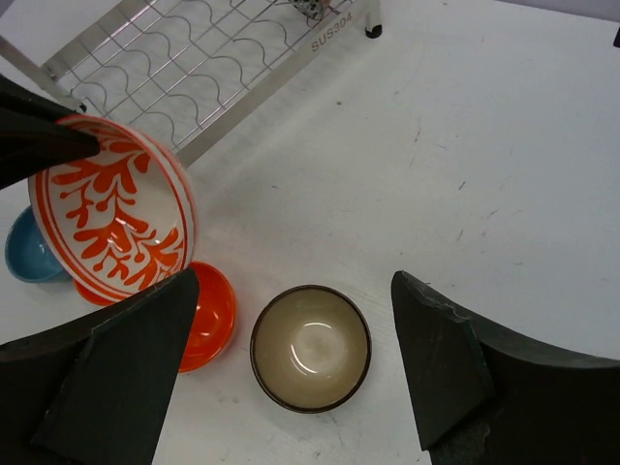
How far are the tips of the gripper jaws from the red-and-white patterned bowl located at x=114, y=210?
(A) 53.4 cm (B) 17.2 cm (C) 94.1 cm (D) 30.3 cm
B
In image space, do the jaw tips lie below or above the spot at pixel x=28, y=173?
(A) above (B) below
B
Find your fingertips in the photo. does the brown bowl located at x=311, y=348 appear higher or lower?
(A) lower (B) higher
A
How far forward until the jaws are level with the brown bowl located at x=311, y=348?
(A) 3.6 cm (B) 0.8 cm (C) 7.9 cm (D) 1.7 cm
C
